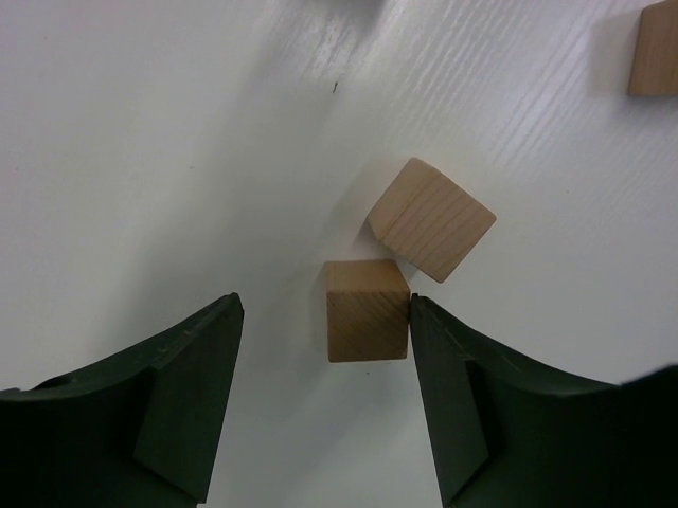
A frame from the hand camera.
Input: Which horizontal direction in the image must a gripper holding the wooden brick near (655, 60) go to deliver it to the block near (427, 219), left or right? Answer in JSON.
Output: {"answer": "left"}
Input: Starting at the wooden brick near (655, 60) in the picture, which horizontal direction leads toward the block near (427, 219), left or right? Answer in JSON.
Output: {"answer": "left"}
